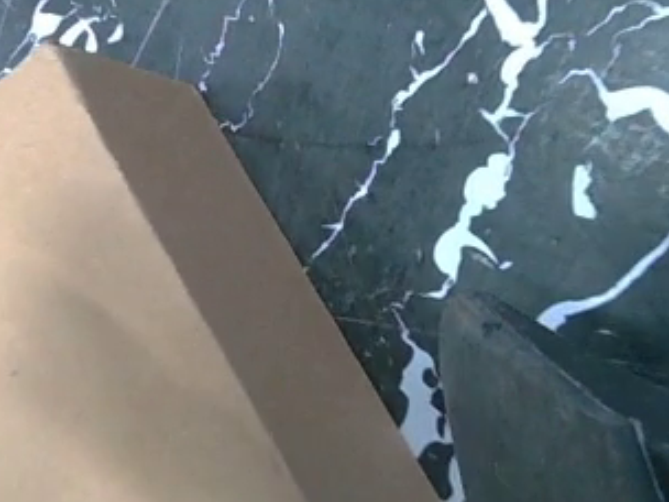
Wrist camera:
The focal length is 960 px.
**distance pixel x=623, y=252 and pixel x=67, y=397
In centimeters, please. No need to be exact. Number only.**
11

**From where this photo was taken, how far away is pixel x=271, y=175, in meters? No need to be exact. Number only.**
0.23

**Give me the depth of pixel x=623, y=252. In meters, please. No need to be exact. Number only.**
0.20

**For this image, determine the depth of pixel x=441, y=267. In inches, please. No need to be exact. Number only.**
8

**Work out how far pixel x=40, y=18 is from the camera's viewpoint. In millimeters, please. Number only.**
252

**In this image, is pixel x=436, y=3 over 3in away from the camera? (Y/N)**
Y

